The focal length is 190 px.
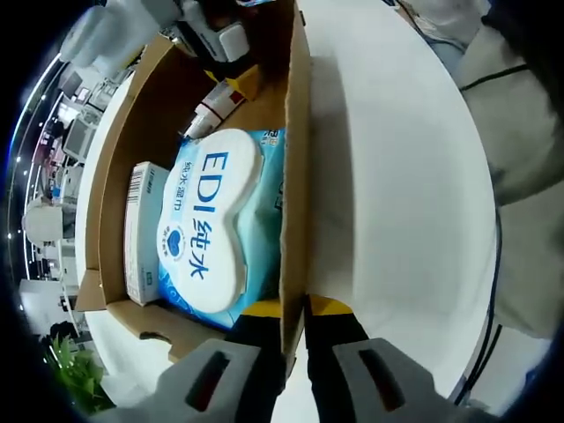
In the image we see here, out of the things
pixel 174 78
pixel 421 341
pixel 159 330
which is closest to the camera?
pixel 159 330

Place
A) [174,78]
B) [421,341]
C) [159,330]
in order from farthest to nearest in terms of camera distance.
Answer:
[174,78], [421,341], [159,330]

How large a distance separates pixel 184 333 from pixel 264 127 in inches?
7.00

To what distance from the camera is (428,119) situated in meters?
0.127

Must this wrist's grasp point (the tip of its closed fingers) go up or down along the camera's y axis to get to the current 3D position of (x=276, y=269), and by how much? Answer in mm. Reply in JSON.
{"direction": "up", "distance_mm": 19}

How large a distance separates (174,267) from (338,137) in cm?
15.9

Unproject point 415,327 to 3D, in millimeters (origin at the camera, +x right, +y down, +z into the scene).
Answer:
(105, 96, 110)

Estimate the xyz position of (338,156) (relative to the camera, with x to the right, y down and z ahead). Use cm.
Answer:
(3.8, -4.7, 14.4)

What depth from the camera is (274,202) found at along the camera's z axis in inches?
4.04

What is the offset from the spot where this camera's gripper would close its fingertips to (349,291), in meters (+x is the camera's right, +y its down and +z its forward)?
(0.046, 0.008, 0.005)

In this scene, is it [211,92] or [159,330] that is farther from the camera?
[211,92]

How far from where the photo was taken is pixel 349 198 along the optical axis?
13.8 cm

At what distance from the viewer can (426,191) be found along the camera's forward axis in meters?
0.123

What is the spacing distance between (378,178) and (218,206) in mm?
117

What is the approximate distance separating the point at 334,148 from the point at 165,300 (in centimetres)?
18.9

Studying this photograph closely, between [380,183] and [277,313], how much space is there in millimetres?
117

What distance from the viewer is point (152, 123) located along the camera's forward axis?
128 millimetres

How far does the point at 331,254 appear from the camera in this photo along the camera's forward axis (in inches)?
5.37

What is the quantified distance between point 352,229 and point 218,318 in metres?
0.112

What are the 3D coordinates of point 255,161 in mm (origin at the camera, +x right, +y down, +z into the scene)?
(-20, -28, 95)

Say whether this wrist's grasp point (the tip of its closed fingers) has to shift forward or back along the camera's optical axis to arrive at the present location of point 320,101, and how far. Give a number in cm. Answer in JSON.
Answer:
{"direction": "forward", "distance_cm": 3.0}

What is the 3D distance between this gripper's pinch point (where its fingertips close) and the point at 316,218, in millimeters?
55

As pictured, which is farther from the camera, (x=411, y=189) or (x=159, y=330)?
(x=411, y=189)

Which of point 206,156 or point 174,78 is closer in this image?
point 206,156

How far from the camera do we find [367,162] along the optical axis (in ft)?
0.453

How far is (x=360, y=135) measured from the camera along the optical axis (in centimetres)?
14.2

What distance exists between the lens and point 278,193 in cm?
10.5
